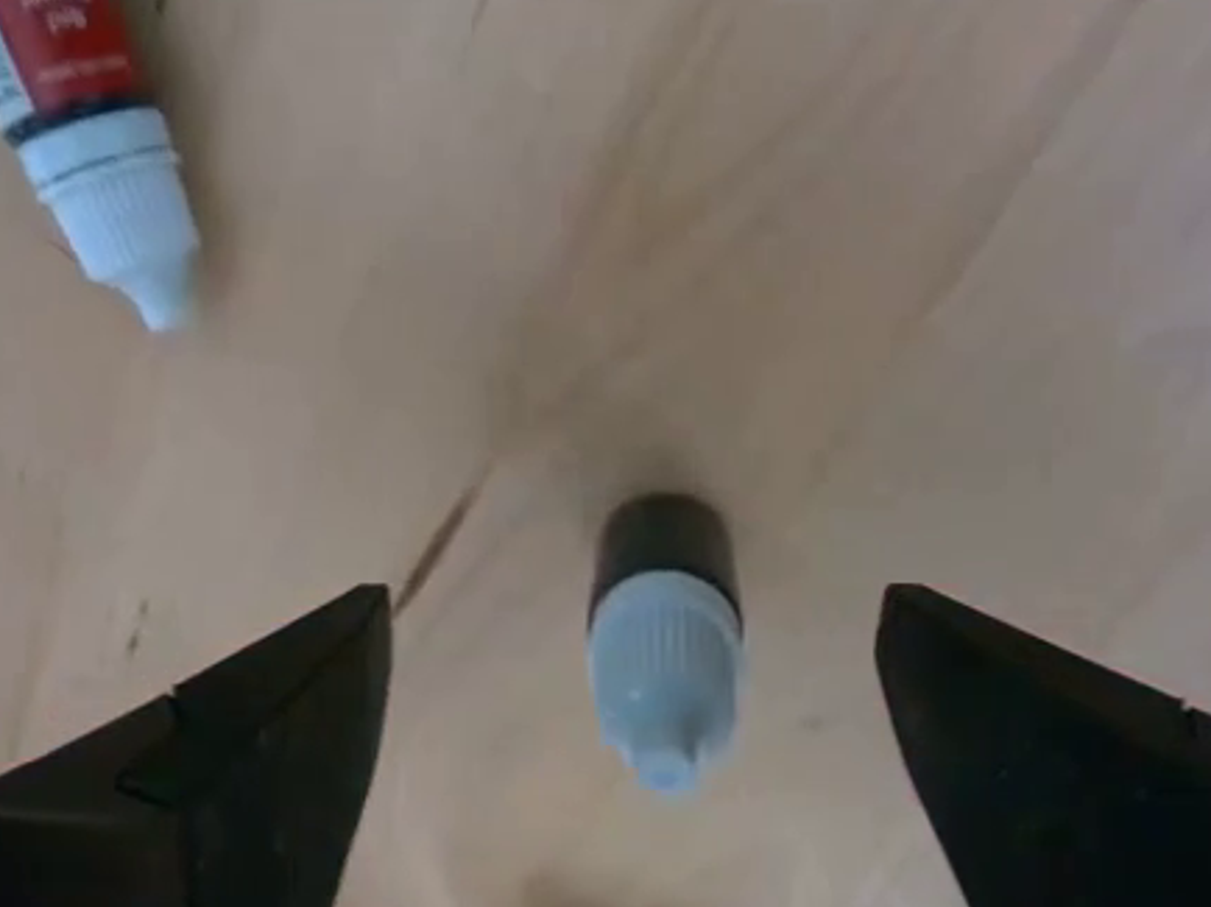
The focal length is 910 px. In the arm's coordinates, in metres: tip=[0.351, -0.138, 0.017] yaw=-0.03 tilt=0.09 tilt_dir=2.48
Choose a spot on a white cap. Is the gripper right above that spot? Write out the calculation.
White cap: at (662, 637)
Going straight down, the gripper lands at: (607, 628)
Gap right in the picture ≈ 0.006 m
Gap up in the picture ≈ 0.004 m
Picture right, in the arm's axes = (cos(yaw), sin(yaw)) = (cos(-0.03), sin(-0.03)) = (1.000, -0.030)
Picture up, in the arm's axes = (-sin(yaw), cos(yaw)) = (0.030, 1.000)
Move = gap right × picture right + gap up × picture up = 0.006 × (1.000, -0.030) + 0.004 × (0.030, 1.000) = (0.006, 0.004) m
New position = tip + move = (0.351, -0.138) + (0.006, 0.004) = (0.357, -0.134) m
Distance to move = √(0.006² + 0.004²) = 0.007 m
Lined up (within 0.02 m)? 0.007 < 0.02, so yes
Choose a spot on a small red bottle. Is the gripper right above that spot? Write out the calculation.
Small red bottle: at (57, 73)
Going straight down, the gripper lands at: (607, 628)
Gap right in the picture ≈ -0.062 m
Gap up in the picture ≈ 0.064 m
Picture right, in the arm's axes = (cos(yaw), sin(yaw)) = (cos(-0.03), sin(-0.03)) = (1.000, -0.030)
Picture up, in the arm's axes = (-sin(yaw), cos(yaw)) = (0.030, 1.000)
Move = gap right × picture right + gap up × picture up = -0.062 × (1.000, -0.030) + 0.064 × (0.030, 1.000) = (-0.060, 0.066) m
New position = tip + move = (0.351, -0.138) + (-0.060, 0.066) = (0.291, -0.072) m
Distance to move = √((-0.060)² + 0.066²) = 0.089 m
Lined up (within 0.02 m)? 0.089 ≥ 0.02, so no
